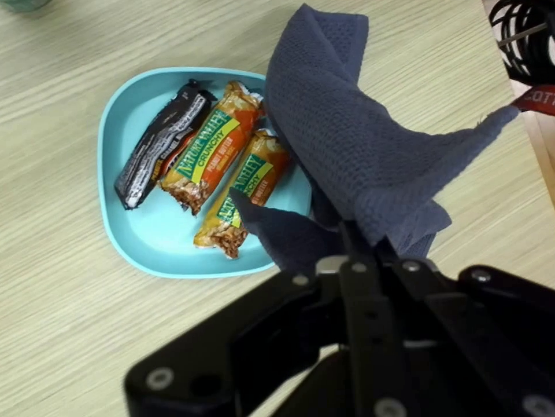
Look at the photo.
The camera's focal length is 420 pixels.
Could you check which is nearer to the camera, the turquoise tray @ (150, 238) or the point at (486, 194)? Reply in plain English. The nearer one is the turquoise tray @ (150, 238).
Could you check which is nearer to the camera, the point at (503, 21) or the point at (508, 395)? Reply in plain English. The nearer one is the point at (508, 395).
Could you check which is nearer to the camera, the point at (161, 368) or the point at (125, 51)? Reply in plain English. The nearer one is the point at (161, 368).
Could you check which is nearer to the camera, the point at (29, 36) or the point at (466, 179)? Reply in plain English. The nearer one is the point at (29, 36).
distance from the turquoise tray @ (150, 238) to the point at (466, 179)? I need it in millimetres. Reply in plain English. The distance is about 343 millimetres.
